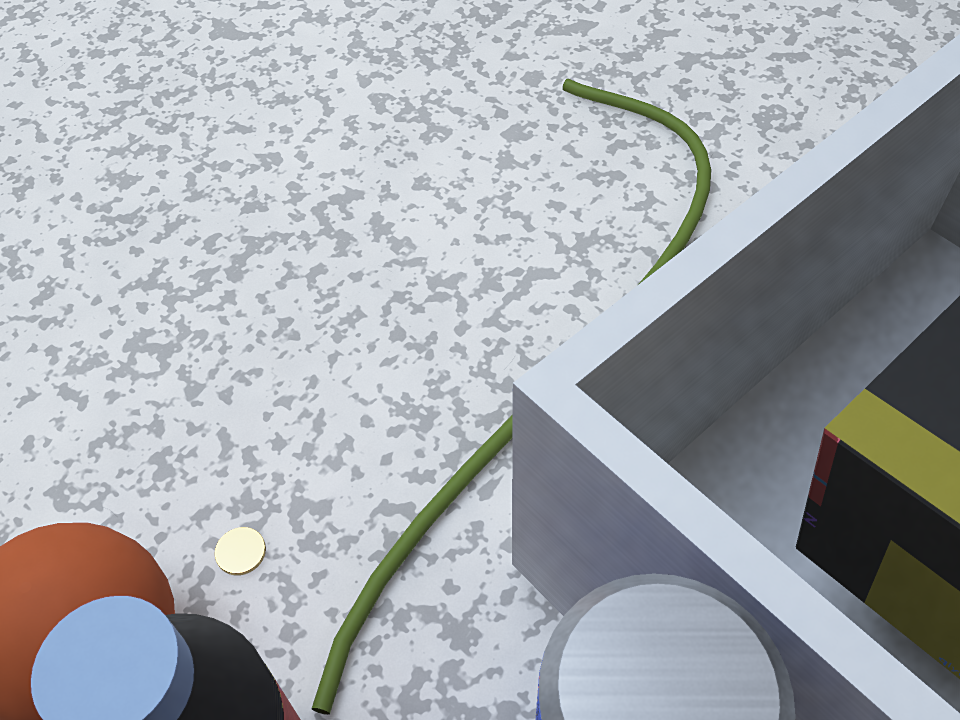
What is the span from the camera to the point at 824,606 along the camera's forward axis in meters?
0.226

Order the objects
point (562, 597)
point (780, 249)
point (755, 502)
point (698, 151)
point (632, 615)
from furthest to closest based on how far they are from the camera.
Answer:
point (698, 151) > point (755, 502) > point (562, 597) > point (780, 249) > point (632, 615)

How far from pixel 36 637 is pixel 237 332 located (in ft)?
0.557

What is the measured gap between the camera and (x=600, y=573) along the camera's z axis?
296 millimetres

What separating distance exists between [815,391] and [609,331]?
0.530ft

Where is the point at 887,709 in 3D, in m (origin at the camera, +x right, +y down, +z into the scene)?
(0.088, 0.075, 0.213)

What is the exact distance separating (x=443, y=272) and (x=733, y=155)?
0.515ft

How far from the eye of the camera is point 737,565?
0.762 feet

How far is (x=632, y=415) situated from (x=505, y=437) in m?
0.083

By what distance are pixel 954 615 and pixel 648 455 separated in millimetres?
92

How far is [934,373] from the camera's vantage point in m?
0.254

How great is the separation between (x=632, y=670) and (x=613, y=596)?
0.016 meters

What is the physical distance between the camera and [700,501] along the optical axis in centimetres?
24.2

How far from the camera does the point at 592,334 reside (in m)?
0.272

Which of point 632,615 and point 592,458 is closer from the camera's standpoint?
point 632,615

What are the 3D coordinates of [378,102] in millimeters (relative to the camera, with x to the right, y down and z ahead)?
(-52, -133, 509)

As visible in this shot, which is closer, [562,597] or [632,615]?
[632,615]

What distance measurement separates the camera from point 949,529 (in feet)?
0.767

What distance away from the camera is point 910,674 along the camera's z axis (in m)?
0.217

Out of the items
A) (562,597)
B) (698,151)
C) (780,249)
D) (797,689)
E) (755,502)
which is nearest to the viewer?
(797,689)

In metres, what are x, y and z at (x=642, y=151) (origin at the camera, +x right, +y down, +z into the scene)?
(0.080, -0.102, 0.483)

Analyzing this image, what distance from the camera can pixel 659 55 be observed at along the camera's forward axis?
525 mm

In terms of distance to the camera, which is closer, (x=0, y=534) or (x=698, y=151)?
(x=0, y=534)
